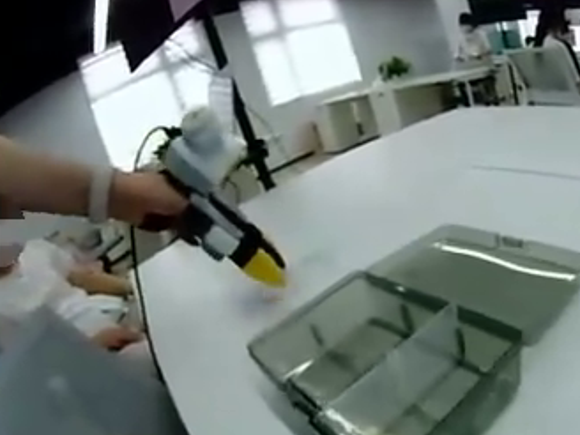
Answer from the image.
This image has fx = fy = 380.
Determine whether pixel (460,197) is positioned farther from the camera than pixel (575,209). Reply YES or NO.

YES.

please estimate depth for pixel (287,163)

4975 millimetres.

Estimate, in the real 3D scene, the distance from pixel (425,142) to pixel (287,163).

4155 millimetres.

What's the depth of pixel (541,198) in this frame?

397 millimetres.

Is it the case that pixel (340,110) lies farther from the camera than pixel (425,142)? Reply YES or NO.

YES.

